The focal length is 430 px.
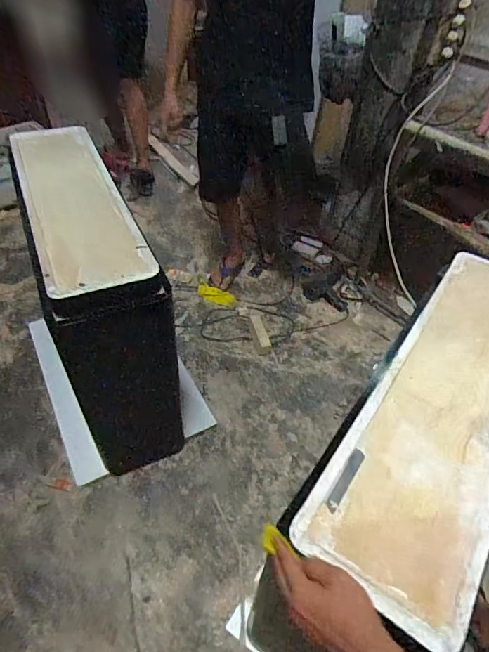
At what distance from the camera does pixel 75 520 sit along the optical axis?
1151mm

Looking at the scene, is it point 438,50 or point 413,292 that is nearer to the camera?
point 438,50

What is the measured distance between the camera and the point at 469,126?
4.289ft

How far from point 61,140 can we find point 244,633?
118.3 centimetres

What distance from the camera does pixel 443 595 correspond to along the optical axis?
49.7 cm

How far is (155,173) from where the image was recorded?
2.300m

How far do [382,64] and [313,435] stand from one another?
1.260 metres

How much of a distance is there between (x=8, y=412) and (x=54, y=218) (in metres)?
0.746

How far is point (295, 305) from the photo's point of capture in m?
1.760

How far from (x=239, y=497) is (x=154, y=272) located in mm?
731

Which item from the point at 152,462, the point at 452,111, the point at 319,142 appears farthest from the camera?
the point at 319,142

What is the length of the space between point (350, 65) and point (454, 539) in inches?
60.76

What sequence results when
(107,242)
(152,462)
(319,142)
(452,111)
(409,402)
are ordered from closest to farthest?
(409,402) → (107,242) → (152,462) → (452,111) → (319,142)

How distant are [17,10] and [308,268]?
181.1 centimetres

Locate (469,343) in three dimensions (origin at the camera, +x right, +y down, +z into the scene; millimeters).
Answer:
(403, 31, 766)

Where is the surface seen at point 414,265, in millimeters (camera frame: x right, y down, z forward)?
(658, -233, 1661)

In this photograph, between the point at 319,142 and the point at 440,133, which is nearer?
the point at 440,133

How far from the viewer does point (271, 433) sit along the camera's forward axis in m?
1.359

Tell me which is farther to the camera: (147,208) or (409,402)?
(147,208)

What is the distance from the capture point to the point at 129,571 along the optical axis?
1083 mm

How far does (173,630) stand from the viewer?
0.999m

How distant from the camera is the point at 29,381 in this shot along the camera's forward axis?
4.657 ft

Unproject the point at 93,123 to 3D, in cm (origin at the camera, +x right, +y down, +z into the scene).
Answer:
(-85.4, -114.9, 242.8)
